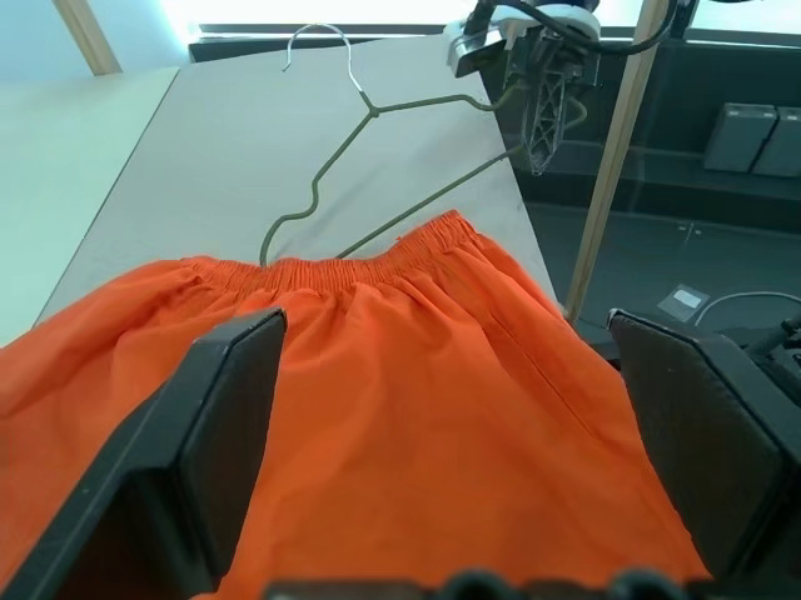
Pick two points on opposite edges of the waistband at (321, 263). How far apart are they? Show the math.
Actual span ≈ 19.1 cm
Edge pixels: (209, 284), (478, 235)
Span in the image = √((478 − 209)² + (284 − 235)²) = 273 px
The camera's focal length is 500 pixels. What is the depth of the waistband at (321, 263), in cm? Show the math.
Distance = focal length × actual span / span in the image = 500 × 19.1 / 273 = 35.0 cm
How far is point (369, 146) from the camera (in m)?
0.488
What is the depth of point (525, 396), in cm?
26.2
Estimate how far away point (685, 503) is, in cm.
7.8
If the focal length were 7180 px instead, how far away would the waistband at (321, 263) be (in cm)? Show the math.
Distance = focal length × actual span / span in the image = 7180 × 19.1 / 273 = 502.3 cm
